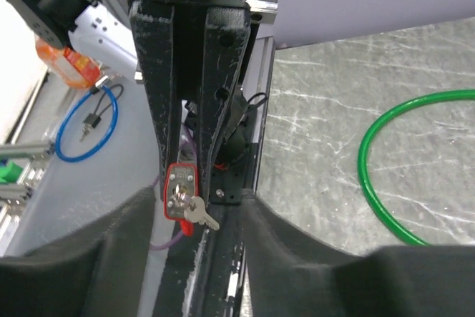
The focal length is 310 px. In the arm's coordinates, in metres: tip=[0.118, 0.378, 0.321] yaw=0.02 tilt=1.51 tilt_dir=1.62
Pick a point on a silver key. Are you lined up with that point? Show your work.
Silver key: pixel (195, 215)
Spot straight below the gripper: (295, 310)
Error right in the image ≈ -0.014 m
Error up in the image ≈ 0.006 m
Image right, in the arm's axes = (cos(yaw), sin(yaw)) = (cos(0.02), sin(0.02)) = (1.000, 0.020)
Image up, in the arm's axes = (-sin(yaw), cos(yaw)) = (-0.020, 1.000)
Move = error right · image right + error up · image up = -0.014 · (1.000, 0.020) + 0.006 · (-0.020, 1.000) = (-0.014, 0.006) m
Target = tip + move = (0.118, 0.378) + (-0.014, 0.006) = (0.104, 0.384) m
Length of the move = √((-0.014)² + 0.006²) = 0.015 m
Lined up (within 0.02 m)? 0.015 < 0.02, so yes
